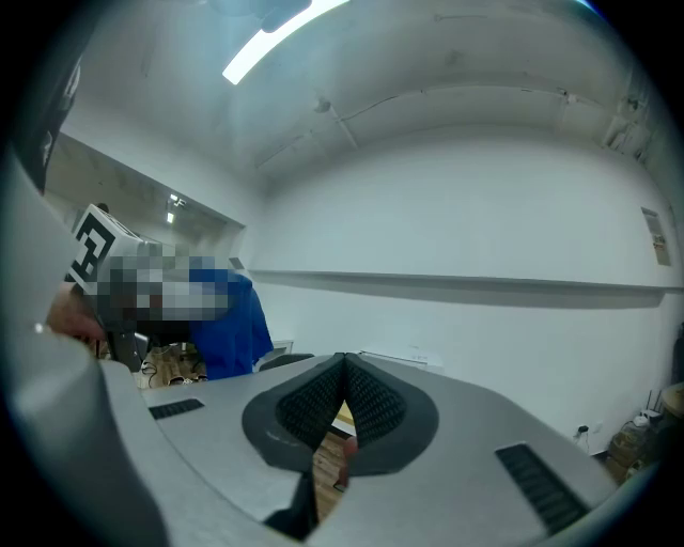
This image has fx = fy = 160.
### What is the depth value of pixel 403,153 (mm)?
The camera is 1396mm from pixel 403,153.

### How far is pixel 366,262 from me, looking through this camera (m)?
I'd estimate 1.261m.

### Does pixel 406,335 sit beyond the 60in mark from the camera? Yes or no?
No.

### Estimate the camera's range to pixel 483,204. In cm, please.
Depth: 91.4cm.

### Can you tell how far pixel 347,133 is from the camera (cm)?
I'd estimate 159.4cm.

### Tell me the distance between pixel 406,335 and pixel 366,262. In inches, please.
Just about 25.2in.

